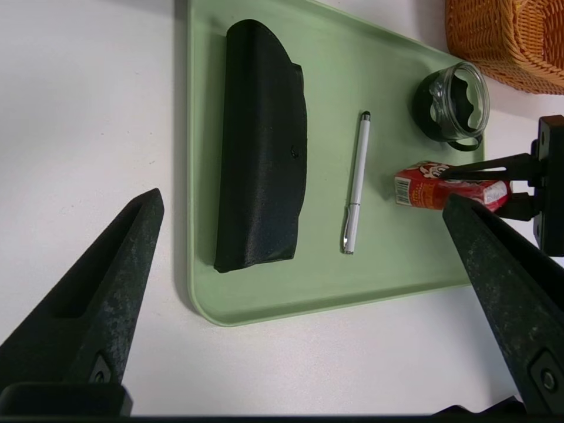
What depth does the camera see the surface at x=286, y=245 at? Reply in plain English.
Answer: About 29.5 centimetres.
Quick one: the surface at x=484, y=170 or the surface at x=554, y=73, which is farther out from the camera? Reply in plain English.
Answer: The surface at x=554, y=73 is the more distant one.
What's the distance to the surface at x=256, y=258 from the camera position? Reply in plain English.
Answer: That's 25.8 centimetres.
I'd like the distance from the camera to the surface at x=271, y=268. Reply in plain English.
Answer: I'd estimate 30.8 centimetres.
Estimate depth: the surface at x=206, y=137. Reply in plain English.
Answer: About 28.0 centimetres from the camera.
